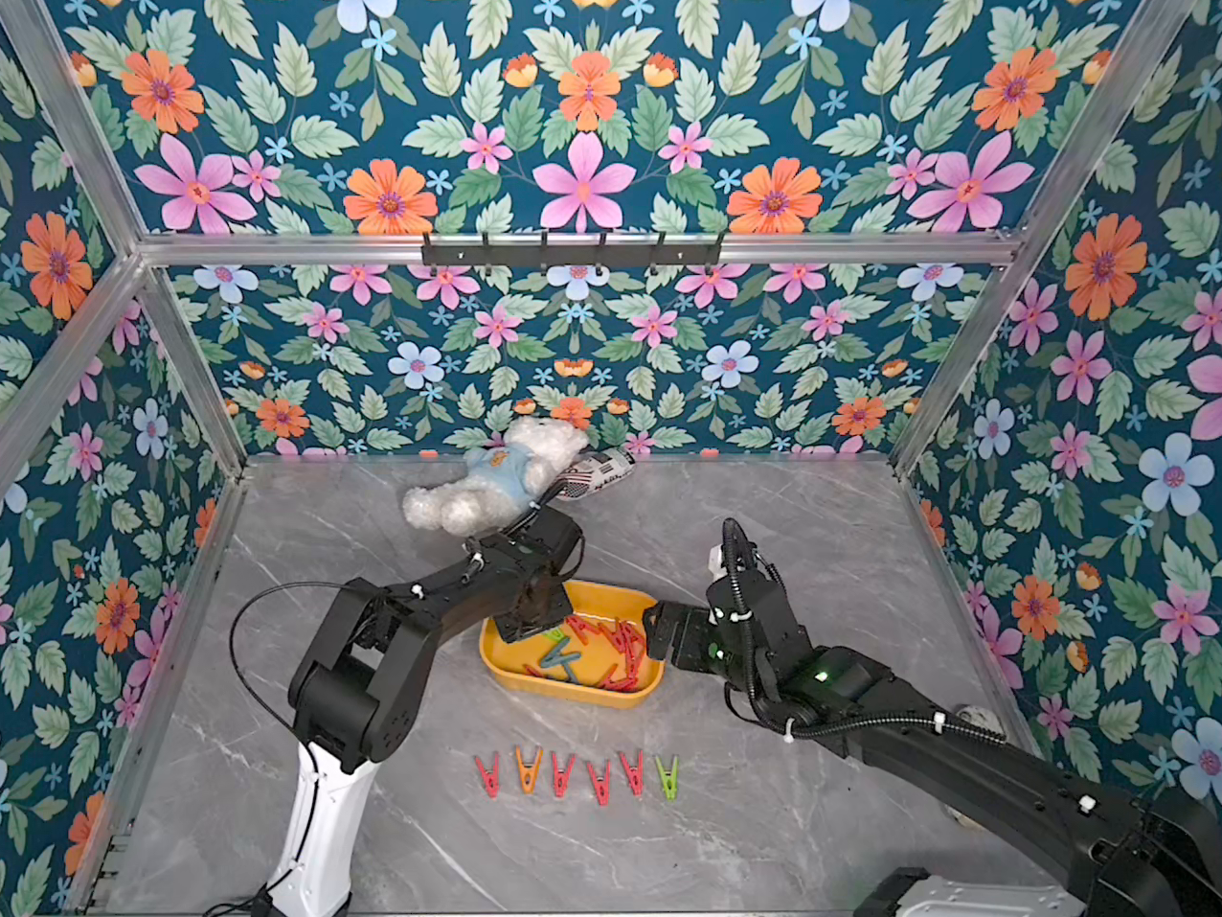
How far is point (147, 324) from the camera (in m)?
1.012
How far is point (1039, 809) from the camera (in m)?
0.459
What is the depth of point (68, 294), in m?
0.851
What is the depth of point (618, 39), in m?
0.769
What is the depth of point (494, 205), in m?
0.920
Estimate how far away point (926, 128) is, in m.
0.846
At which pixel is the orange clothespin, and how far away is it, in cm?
(528, 773), 87.3 cm
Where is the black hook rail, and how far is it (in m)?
(486, 256), 0.939 m
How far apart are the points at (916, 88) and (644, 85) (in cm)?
31.6
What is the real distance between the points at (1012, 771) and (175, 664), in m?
0.987
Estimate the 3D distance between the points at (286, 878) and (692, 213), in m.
0.896
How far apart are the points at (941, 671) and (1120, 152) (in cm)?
66.5
